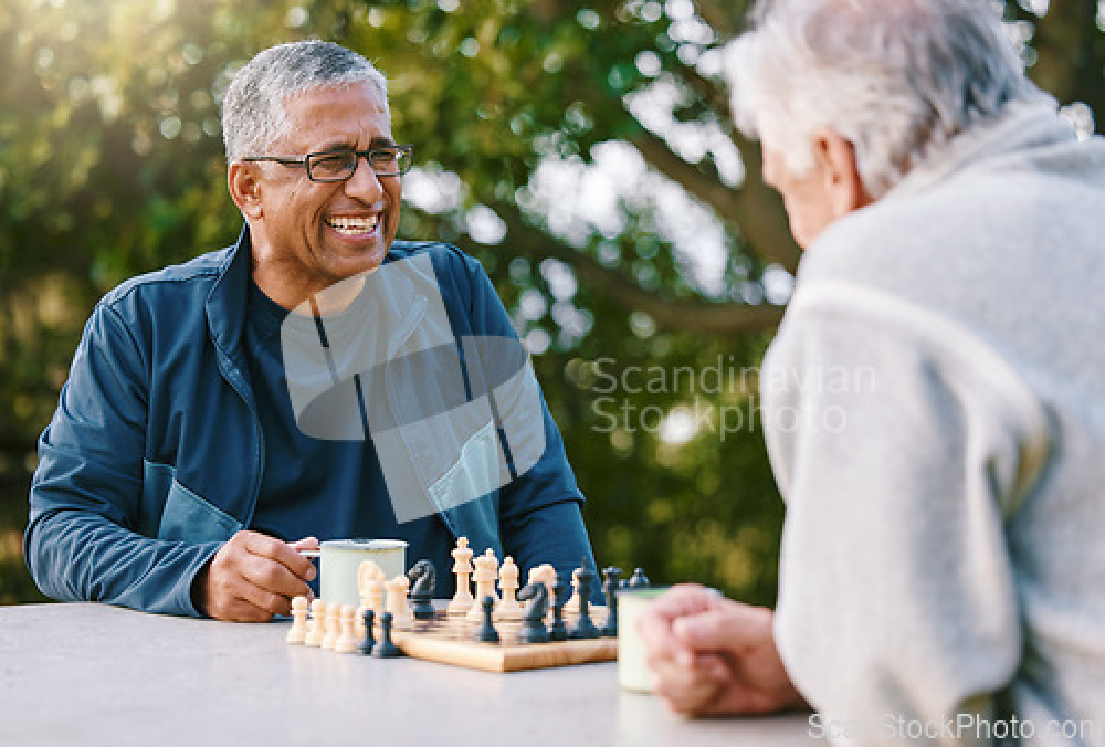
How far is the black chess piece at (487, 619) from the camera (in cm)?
204.8
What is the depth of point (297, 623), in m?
2.21
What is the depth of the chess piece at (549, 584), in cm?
225.3
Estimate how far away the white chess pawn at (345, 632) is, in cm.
212.3
